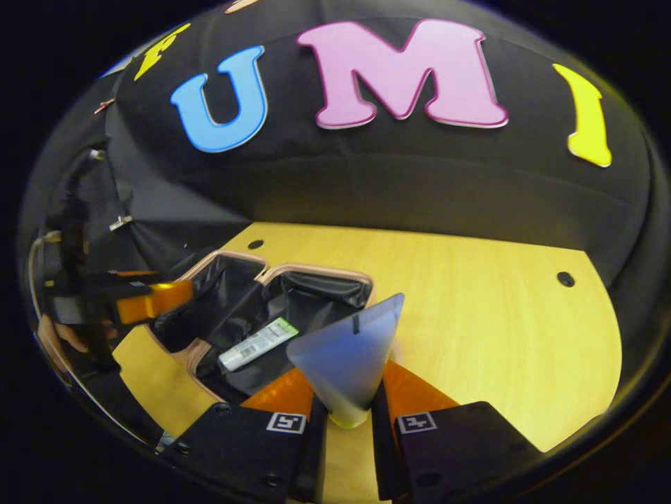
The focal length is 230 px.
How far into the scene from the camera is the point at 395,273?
1.541 ft

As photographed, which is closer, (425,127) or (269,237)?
(425,127)

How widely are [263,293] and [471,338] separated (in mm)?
387

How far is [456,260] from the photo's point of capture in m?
0.466

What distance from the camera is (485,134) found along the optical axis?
297 millimetres

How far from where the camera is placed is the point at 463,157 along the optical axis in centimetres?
35.5

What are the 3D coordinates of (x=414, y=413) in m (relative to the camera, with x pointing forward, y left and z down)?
(0.065, -0.032, 0.075)

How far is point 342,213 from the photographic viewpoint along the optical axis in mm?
583

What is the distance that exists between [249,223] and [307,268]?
1.425ft

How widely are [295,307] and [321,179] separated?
0.333m

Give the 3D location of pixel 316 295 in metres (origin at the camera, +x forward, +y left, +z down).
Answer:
(0.427, 0.038, 0.096)

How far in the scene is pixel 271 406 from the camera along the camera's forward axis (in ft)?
0.246

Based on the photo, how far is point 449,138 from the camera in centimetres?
33.7

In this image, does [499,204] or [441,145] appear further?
[499,204]

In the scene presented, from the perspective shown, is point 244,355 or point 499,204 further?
point 499,204

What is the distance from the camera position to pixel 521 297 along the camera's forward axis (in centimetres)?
32.8

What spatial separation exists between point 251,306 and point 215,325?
0.083 metres

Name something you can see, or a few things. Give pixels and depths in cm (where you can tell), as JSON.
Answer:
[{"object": "table", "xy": [470, 315], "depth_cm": 33.3}, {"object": "held tube", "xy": [348, 353]}]
